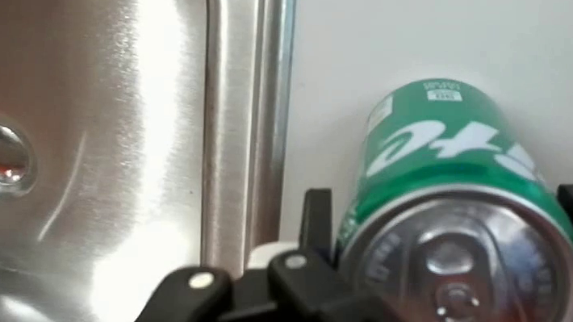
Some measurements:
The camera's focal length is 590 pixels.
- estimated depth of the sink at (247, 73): 237 mm.
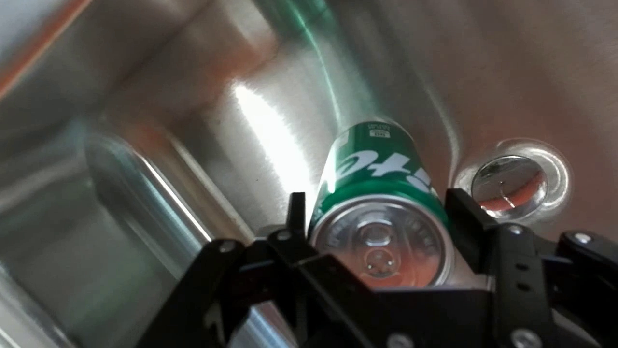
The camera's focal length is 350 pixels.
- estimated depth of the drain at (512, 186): 220 mm.
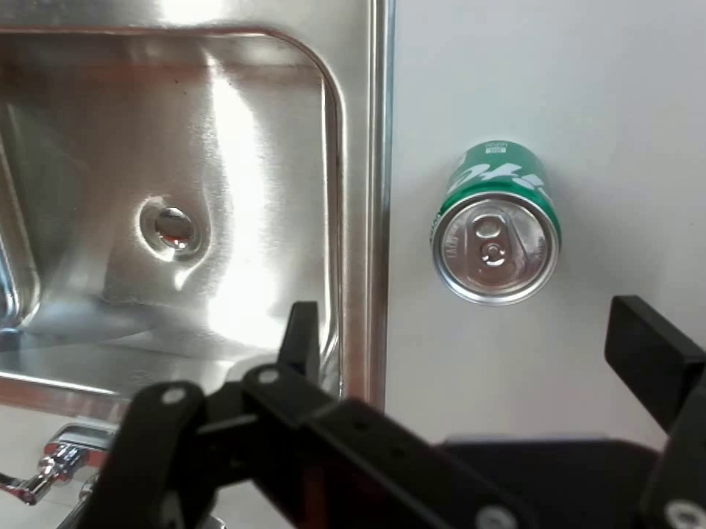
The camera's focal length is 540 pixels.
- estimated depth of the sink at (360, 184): 347 mm.
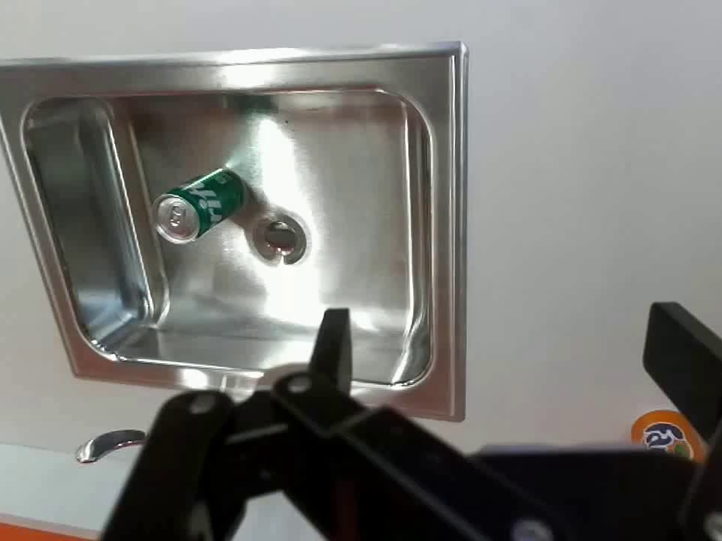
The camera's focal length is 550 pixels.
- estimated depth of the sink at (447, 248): 499 mm.
